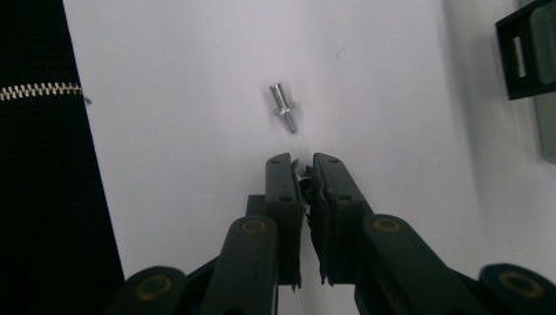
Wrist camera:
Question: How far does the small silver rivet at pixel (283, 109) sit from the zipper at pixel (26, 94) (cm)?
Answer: about 12.1 cm

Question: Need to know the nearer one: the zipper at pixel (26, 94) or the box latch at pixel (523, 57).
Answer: the box latch

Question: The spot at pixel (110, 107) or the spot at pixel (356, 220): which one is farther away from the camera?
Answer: the spot at pixel (110, 107)

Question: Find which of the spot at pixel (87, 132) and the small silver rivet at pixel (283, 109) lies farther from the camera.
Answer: the spot at pixel (87, 132)

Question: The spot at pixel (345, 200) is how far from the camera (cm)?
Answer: about 7.2 cm

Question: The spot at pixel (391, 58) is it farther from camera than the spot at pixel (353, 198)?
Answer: yes

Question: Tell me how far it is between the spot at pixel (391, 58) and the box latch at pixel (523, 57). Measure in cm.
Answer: about 3.8 cm

